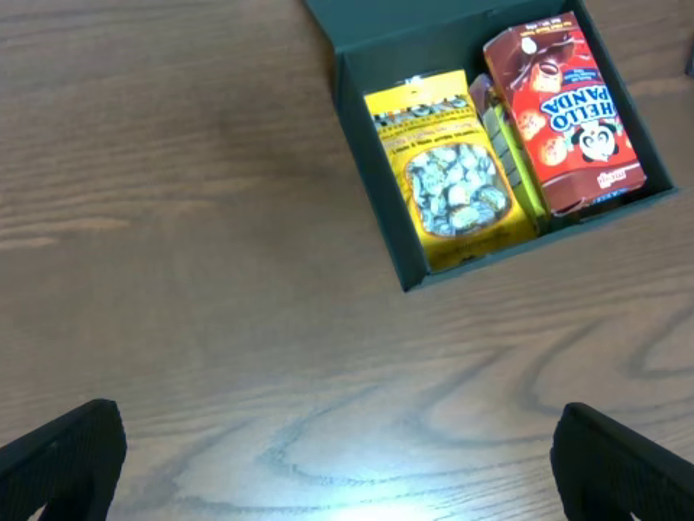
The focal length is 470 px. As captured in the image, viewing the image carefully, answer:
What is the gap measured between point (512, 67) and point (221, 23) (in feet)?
0.87

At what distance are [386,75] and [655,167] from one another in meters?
0.22

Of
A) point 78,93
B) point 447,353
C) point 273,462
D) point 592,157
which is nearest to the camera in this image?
point 592,157

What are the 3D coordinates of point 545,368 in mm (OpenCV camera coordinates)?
(165, 89, 392)

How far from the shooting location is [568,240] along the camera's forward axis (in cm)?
41.4

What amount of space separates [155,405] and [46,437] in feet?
1.07

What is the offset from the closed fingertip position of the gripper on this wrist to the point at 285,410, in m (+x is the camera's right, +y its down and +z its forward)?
(-0.046, 0.086, 0.278)

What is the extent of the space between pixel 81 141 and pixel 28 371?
0.655 ft

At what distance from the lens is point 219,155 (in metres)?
0.41

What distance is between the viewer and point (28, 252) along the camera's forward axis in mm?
385

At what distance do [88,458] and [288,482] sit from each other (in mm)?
313

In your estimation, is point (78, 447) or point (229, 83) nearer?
point (78, 447)

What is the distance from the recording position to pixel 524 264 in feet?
1.34

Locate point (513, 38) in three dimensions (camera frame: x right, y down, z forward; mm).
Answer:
(125, -166, 353)

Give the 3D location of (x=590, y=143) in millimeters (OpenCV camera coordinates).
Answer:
(175, -84, 342)

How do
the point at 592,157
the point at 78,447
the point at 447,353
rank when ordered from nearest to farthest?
1. the point at 78,447
2. the point at 592,157
3. the point at 447,353

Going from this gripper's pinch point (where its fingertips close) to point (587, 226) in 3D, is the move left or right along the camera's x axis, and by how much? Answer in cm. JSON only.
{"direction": "right", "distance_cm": 17.4}

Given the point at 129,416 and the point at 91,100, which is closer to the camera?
the point at 129,416

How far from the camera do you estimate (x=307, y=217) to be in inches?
15.92

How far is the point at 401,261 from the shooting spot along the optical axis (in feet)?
1.25

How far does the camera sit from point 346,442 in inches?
14.63

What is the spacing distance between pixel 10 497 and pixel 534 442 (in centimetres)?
39.0

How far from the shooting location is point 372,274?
0.40 m

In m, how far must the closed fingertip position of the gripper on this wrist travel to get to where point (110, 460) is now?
0.04

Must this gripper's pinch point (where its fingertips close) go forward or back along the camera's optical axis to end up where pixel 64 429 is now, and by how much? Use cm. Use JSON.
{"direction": "back", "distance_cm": 1.9}

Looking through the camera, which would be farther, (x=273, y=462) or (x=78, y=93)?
(x=78, y=93)

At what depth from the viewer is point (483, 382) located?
0.39 meters
